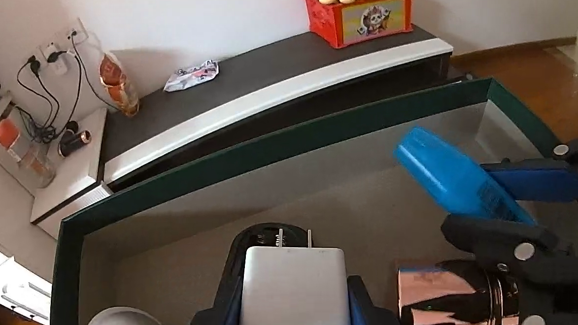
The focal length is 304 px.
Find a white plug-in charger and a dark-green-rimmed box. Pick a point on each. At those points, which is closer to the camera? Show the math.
White plug-in charger: at (296, 308), depth ~ 9.6 cm
Dark-green-rimmed box: at (219, 173), depth ~ 15.2 cm
Depths: 9.6 < 15.2
Closer to the camera: white plug-in charger
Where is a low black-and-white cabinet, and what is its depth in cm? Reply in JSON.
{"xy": [279, 80], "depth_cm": 82.0}
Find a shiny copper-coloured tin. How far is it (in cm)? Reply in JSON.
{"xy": [451, 308], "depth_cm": 9.4}
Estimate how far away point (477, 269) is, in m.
0.101
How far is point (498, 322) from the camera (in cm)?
8.7
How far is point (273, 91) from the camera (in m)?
0.788
